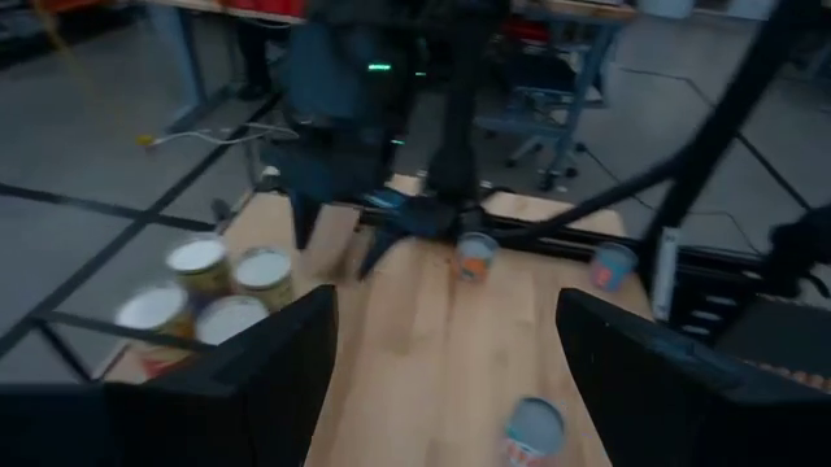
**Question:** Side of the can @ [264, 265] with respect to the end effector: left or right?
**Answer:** Left.

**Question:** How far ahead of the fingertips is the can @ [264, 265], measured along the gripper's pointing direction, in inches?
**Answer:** 14.2 inches.

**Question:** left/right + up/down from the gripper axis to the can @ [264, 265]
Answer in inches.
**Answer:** 7.6 inches left / 5.7 inches down.

